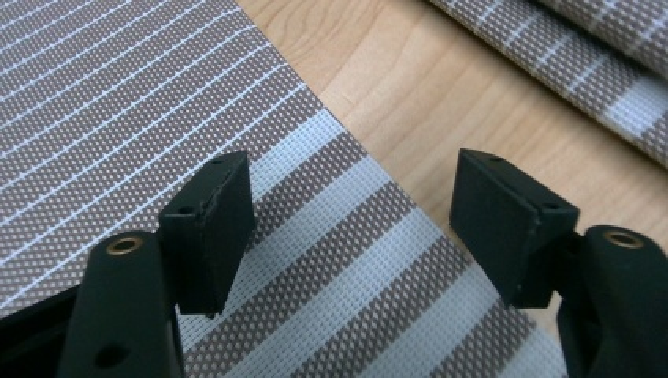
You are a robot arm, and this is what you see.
From point (341, 60), how far is point (359, 139)?
[a] 36 mm [b] 9 mm [c] 22 mm [d] 14 mm
[a]

Say whether point (359, 139) is located less than 63 mm from the camera that shot this.
[a] No [b] Yes
[a]

For this image, is point (312, 211) less than 60 mm away from the camera?
[a] Yes [b] No
[b]

Quick one: depth of point (300, 259)?
[a] 103 mm [b] 160 mm
[a]

Guess how far point (341, 60) is from the lens.
[a] 47 mm [b] 132 mm [c] 66 mm [d] 94 mm
[b]

If I drew a straight line from point (552, 40) to point (465, 117), how long would it be?
[a] 37 mm [b] 25 mm
[a]

how far away is point (552, 40) from the camera in this shot
[a] 114 mm [b] 246 mm [c] 24 mm [d] 52 mm
[a]

Check whether the distance from the camera to point (221, 359) is below 70 mm.
[a] Yes [b] No
[b]

